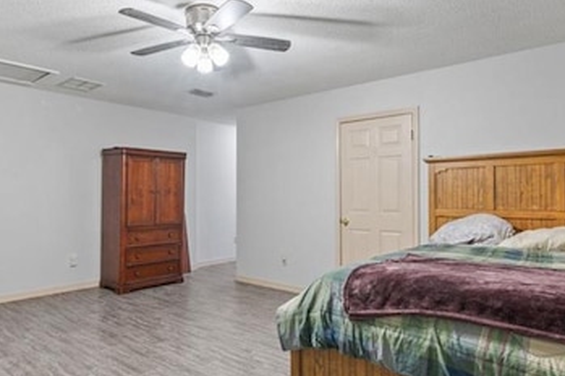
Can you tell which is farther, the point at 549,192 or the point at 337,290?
the point at 549,192

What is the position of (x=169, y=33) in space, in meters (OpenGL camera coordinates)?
(-0.90, 1.21, -3.19)

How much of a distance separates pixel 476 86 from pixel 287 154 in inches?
90.7

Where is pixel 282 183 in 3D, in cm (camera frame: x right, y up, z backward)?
(-4, 5, -555)

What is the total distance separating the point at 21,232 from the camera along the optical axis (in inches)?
181

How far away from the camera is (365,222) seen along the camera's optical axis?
4.78 meters

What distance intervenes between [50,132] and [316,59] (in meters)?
3.34

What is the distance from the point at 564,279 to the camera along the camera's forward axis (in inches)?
78.9

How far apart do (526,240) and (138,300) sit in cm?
387

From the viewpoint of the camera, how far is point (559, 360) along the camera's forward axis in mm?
1633

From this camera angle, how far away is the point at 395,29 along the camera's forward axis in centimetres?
326

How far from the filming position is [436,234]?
3.87 metres

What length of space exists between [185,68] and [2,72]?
188 centimetres

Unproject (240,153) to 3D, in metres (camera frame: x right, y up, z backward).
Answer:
(-0.64, 0.50, -5.99)

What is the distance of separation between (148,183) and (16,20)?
2.78m

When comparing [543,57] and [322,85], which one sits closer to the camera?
[543,57]

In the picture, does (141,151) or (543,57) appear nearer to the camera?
(543,57)

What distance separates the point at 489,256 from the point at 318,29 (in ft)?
6.56

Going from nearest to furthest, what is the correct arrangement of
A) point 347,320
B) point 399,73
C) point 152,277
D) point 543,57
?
point 347,320 < point 543,57 < point 399,73 < point 152,277

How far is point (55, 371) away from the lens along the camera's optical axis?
2.74 m

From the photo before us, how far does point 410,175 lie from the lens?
14.7 ft

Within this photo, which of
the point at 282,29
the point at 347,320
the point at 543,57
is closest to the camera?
the point at 347,320

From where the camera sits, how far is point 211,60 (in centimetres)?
279
